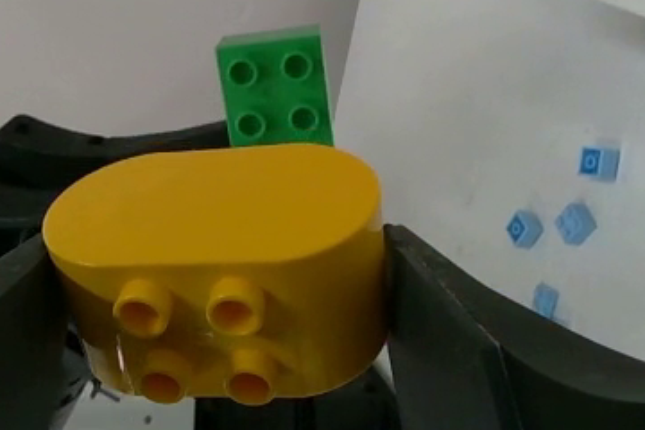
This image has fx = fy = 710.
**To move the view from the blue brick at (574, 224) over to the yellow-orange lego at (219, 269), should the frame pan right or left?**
Left

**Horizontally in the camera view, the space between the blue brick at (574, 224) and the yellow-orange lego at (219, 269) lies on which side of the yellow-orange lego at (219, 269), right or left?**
Right

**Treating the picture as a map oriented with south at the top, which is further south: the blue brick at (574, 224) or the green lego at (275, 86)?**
The green lego

